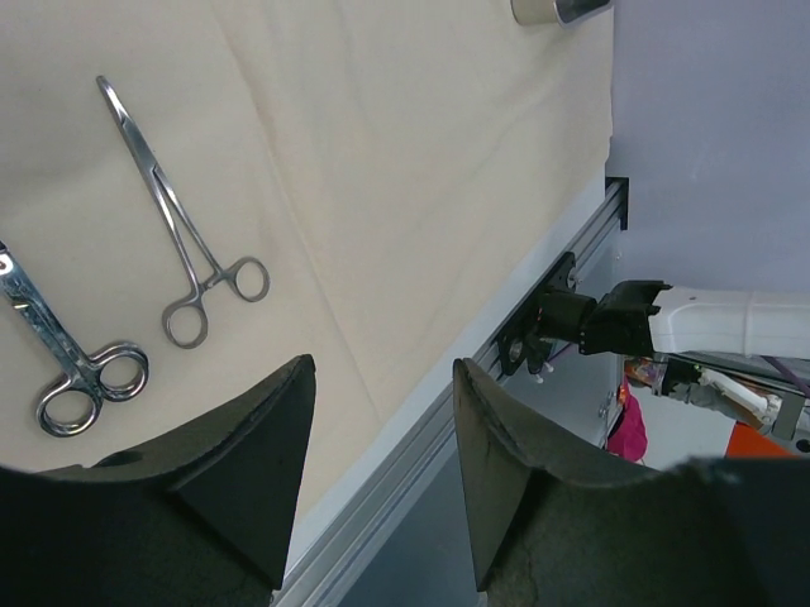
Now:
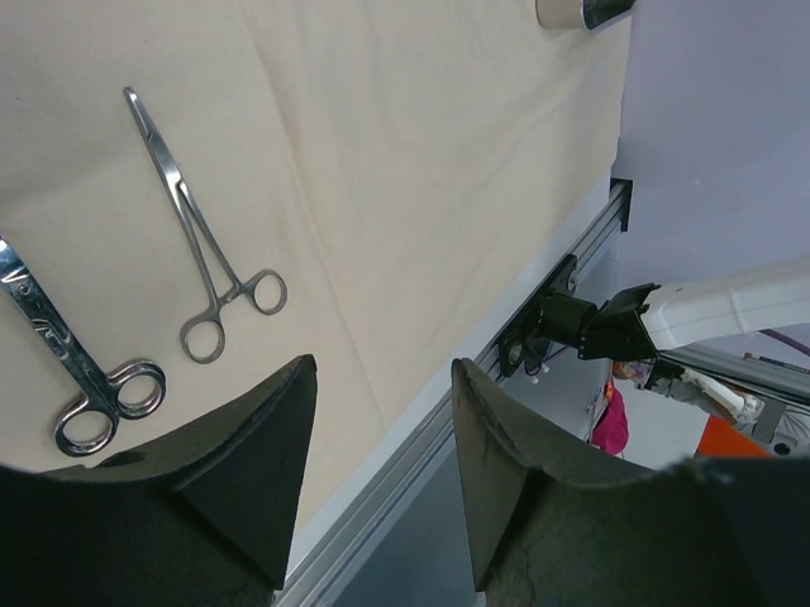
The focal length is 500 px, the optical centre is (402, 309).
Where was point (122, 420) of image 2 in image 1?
[105, 402]
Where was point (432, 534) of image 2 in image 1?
[439, 537]
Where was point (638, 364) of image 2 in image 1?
[650, 366]
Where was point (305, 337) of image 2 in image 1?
[291, 325]
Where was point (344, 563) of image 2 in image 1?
[346, 563]
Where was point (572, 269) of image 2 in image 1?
[571, 267]
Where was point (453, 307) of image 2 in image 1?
[446, 301]
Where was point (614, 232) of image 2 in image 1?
[613, 230]
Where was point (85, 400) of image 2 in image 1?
[67, 380]
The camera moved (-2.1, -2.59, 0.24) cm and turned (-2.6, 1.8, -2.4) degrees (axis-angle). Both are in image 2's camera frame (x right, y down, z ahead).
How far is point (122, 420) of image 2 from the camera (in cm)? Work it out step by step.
In image 1: (105, 402)
Lens distortion: small
Corrected for the turn = (105, 402) rotated by (2.6, -1.8, 2.4) degrees = (82, 367)
Disparity in y = 367 - 420 = -53 px
Pixels from centre = 367 - 309 = 58 px
Depth = (focal length · move down - pixels from centre · move ahead) / disparity = (500 · (-2.59) - 58 · 0.24) / (-53) = (-1295 - 13.92) / (-53) = -1308.92 / (-53) = 24.7 cm
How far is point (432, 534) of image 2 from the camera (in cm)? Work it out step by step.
In image 1: (439, 537)
Lens distortion: small
Corrected for the turn = (439, 537) rotated by (2.6, -1.8, 2.4) degrees = (414, 511)
Disparity in y = 511 - 534 = -23 px
Pixels from centre = 511 - 309 = 202 px
Depth = (focal length · move down - pixels from centre · move ahead) / disparity = (500 · (-2.59) - 202 · 0.24) / (-23) = (-1295 - 48.48) / (-23) = -1343.48 / (-23) = 58.4 cm
